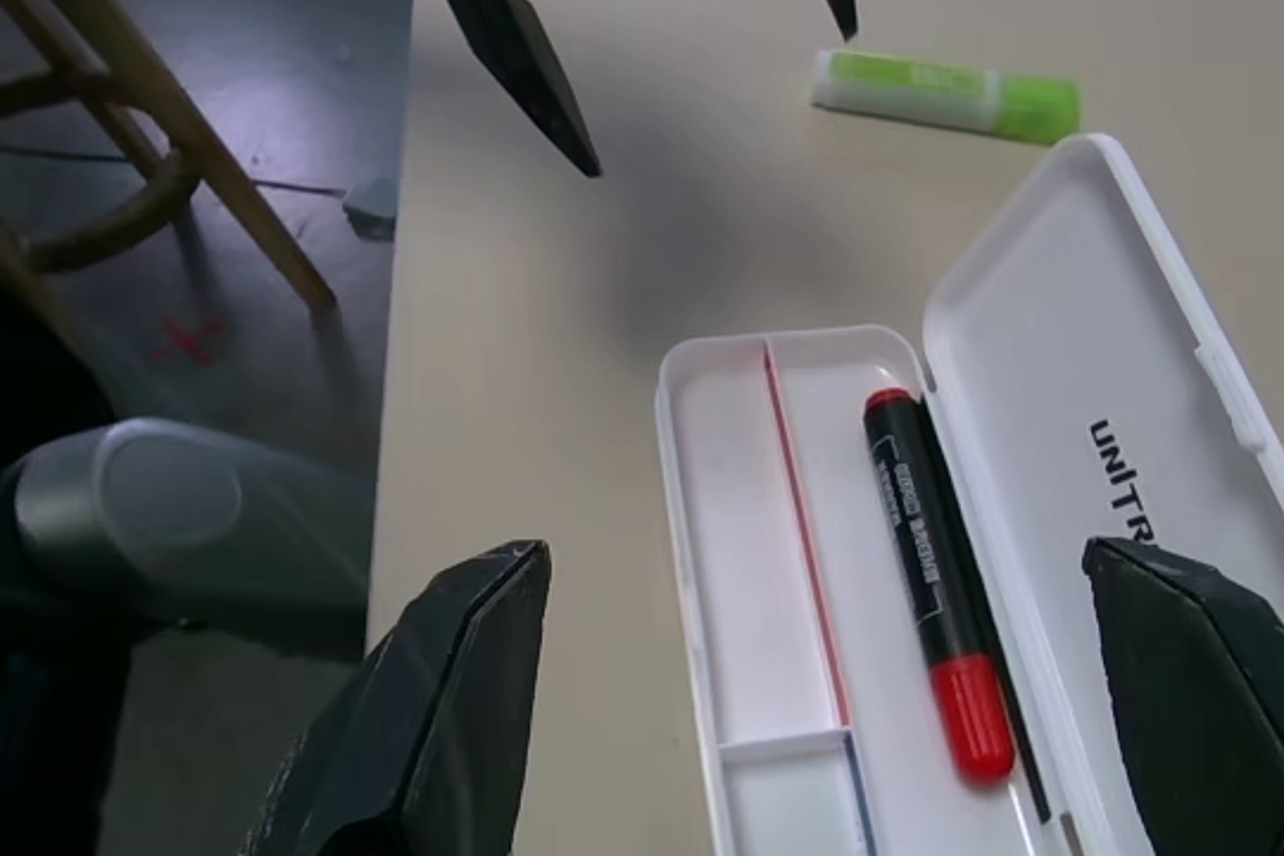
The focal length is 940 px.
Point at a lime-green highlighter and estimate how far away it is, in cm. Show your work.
Location: (945, 91)
Edge pixels: (816, 77), (1080, 116)
Size in the image = sqrt((1080 - 816)**2 + (116 - 77)**2) = 267 px
Physical size ~ 10.7 cm
Distance = focal length * physical size / size in the image = 940 * 10.7 / 267 = 37.7 cm
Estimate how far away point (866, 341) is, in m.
0.31
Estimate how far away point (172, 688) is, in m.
1.08
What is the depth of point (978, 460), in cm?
28.0
